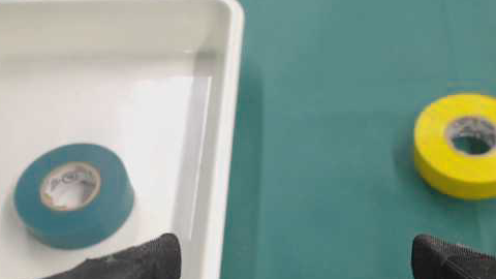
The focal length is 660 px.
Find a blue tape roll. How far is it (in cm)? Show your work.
Pixel: (74, 193)
Edge pixels: (23, 221), (125, 170)
Size in the image = √((125 − 23)² + (221 − 170)²) = 114 px
Actual size ≈ 6.8 cm
Distance = focal length × actual size ÷ size in the image = 660 × 6.8 ÷ 114 = 39.4 cm
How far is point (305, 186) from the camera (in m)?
0.431
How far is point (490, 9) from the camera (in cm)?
51.7
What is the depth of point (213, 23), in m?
0.487
